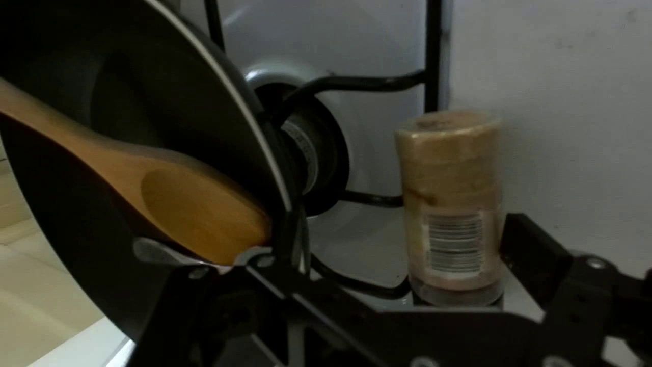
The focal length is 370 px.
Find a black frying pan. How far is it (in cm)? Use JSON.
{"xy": [127, 97], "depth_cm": 24.1}
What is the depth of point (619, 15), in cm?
14.7
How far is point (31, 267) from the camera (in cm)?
93.9
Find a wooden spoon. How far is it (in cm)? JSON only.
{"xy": [204, 208], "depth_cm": 21.2}
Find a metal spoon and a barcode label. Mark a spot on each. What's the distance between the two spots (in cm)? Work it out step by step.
Metal spoon: pixel (158, 252), depth ~ 28.5 cm
Barcode label: pixel (455, 243), depth ~ 16.5 cm
Gap in the image plane ~ 18.8 cm
Depth gap = 28.5 - 16.5 = 12.0 cm
Distance = sqrt(gap in the image plane**2 + depth gap**2) = sqrt(18.8**2 + 12.0**2) = 22.3 cm
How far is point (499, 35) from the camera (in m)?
0.17
